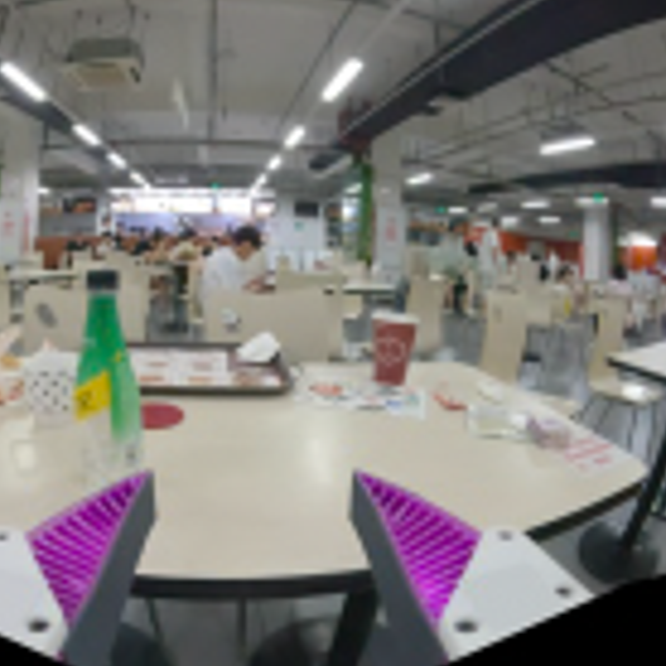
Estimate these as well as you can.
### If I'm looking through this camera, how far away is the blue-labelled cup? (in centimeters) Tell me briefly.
I can't find the blue-labelled cup in this picture.

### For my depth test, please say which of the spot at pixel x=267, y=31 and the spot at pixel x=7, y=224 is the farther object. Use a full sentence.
Of the two, the spot at pixel x=267, y=31 and the spot at pixel x=7, y=224, the farther is the spot at pixel x=7, y=224.

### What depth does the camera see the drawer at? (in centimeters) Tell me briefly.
I don't see the drawer anywhere in the frame.

